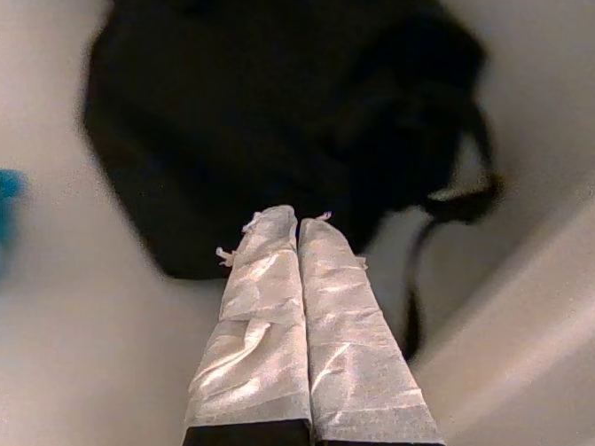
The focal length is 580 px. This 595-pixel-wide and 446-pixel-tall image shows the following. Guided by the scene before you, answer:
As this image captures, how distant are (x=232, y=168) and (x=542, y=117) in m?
0.214

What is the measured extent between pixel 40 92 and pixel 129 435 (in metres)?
0.371

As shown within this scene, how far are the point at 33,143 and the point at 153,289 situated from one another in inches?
7.56

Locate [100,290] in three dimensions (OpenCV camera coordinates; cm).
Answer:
(-15.1, 5.1, 42.8)

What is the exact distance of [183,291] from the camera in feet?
1.494

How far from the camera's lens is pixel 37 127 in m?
0.529

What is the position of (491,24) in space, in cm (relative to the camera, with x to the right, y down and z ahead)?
(11.9, -12.3, 38.2)

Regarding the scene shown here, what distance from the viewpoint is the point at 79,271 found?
433 millimetres

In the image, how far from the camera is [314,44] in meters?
0.404

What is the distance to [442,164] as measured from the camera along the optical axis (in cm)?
38.7

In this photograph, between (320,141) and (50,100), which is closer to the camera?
(320,141)

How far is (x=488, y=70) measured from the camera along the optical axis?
39.0 centimetres

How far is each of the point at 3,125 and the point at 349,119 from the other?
33.5 centimetres

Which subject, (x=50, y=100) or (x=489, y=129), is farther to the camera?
(x=50, y=100)

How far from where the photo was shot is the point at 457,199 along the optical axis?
38.8cm

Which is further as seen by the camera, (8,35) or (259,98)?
(8,35)

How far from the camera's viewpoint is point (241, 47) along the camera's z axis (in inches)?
17.62

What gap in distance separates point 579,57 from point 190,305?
305 millimetres

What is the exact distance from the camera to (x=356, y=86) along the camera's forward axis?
384 mm

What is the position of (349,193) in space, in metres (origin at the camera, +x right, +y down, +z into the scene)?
(0.033, -0.019, 0.396)

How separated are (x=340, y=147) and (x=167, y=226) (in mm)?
156
